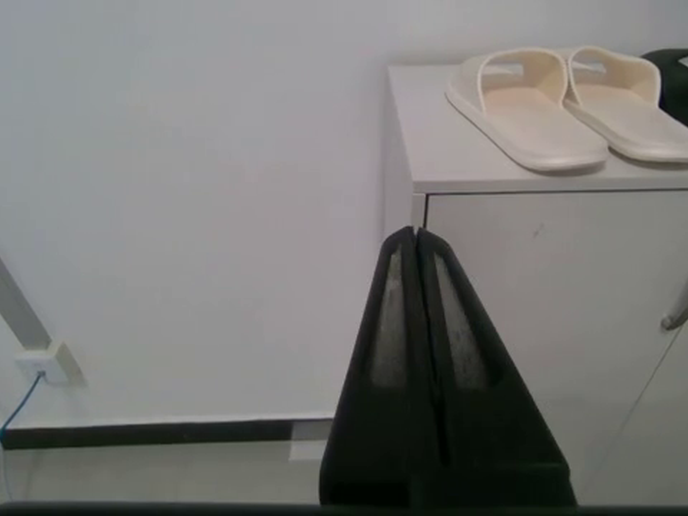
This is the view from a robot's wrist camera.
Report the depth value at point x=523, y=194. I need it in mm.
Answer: It's roughly 353 mm from the lens.
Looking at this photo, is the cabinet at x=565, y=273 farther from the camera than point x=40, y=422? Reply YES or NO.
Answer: NO.
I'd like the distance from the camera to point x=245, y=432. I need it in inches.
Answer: I'd say 41.0 in.
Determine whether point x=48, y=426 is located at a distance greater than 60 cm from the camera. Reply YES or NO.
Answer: YES.
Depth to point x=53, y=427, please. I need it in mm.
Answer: About 1030 mm.
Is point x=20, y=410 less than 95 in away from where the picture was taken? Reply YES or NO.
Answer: YES.
